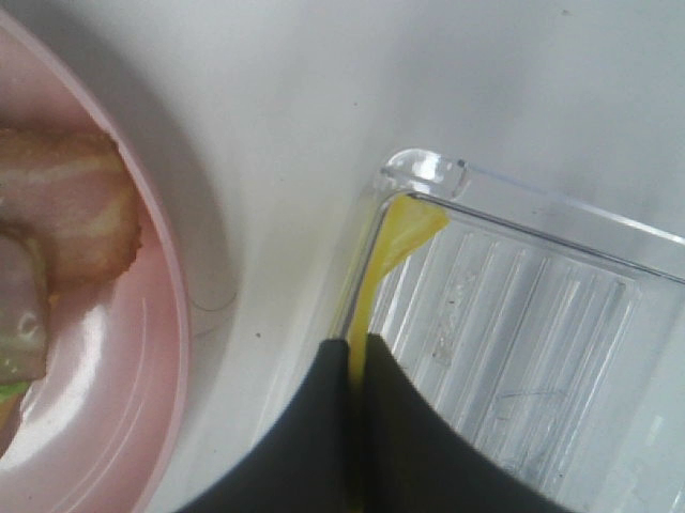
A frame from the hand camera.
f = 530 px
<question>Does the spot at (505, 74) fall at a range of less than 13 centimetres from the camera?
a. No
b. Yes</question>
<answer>a.</answer>
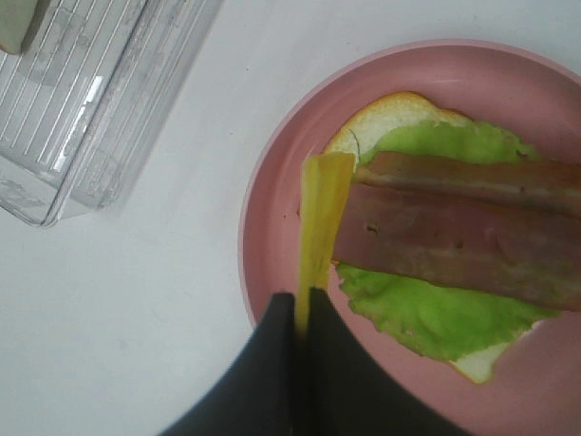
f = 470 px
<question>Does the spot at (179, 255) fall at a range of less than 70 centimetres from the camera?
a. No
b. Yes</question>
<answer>b.</answer>
